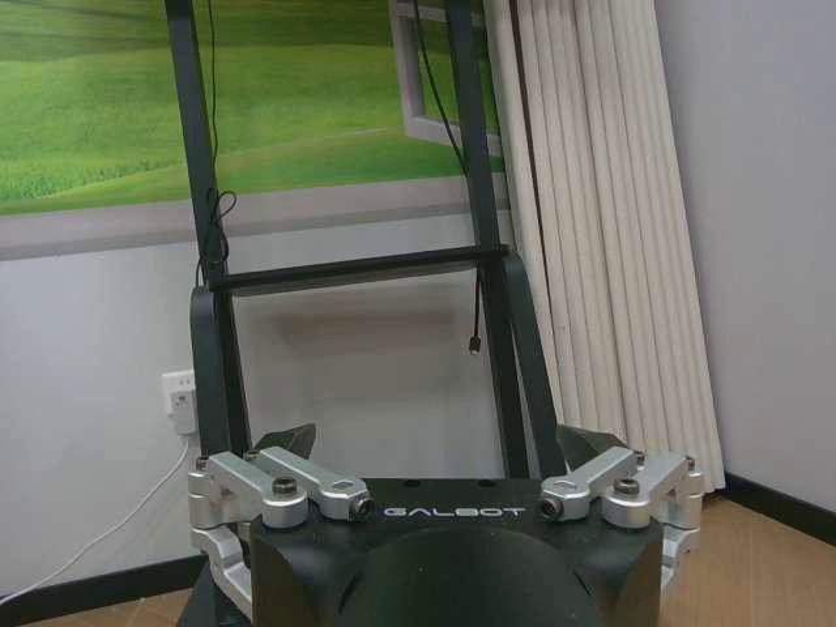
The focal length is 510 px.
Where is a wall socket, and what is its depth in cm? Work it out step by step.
Pixel: (178, 384)
Endpoints: (178, 371), (178, 433)
Span in the image = 433 - 371 = 62 px
Real span ≈ 12.0 cm
Distance = focal length * real span / span in the image = 510 * 12.0 / 62 = 98.7 cm
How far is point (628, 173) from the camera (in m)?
1.04
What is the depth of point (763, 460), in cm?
100.9
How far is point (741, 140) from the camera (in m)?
0.95
